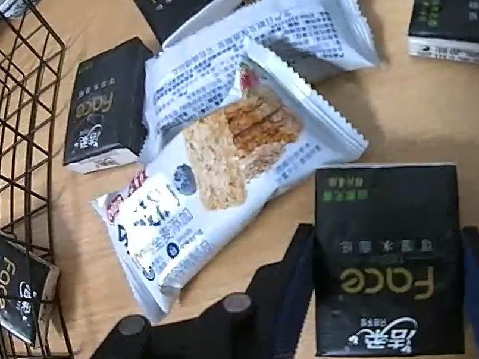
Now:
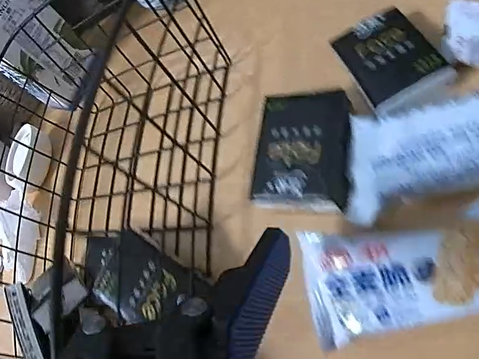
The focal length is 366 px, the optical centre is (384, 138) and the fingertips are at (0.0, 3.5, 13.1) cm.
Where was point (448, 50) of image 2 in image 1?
out of view
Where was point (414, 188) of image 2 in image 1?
[188, 112]
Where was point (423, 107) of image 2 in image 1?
[198, 31]
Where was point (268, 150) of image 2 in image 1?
[76, 111]
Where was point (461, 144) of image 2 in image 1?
[227, 55]
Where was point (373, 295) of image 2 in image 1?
[156, 231]
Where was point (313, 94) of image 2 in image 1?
[113, 48]
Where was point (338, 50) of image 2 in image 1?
[138, 3]
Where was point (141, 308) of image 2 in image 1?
out of view
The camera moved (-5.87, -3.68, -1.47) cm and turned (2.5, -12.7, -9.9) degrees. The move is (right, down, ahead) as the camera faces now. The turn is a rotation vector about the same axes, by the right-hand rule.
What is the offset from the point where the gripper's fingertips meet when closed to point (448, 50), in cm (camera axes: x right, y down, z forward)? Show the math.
Match in image 1: out of view, so can't triangulate
Depth ≈ 20.9 cm
Right of the camera ≈ 3.8 cm
Down from the camera ≈ -5.2 cm
Offset = (right, down, depth) - fingertips = (3.8, -5.2, 20.9) - (0.0, 3.5, 13.1) = (3.8, -8.7, 7.8) cm
Between the fingers? no
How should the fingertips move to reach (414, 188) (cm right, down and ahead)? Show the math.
Match in image 1: (188, 112)
Lens distortion: too large to triangulate
Depth ≈ 16.1 cm
Right of the camera = (x - centre x) · depth / focal length = (414 - 384) · 16.1 / 366 = 1.3 cm
Down from the camera = (y - centre y) · depth / focal length = (188 - 138) · 16.1 / 366 = 2.2 cm
Offset = (right, down, depth) - fingertips = (1.3, 2.2, 16.1) - (0.0, 3.5, 13.1) = (1.3, -1.3, 3.0) cm
Between the fingers? no
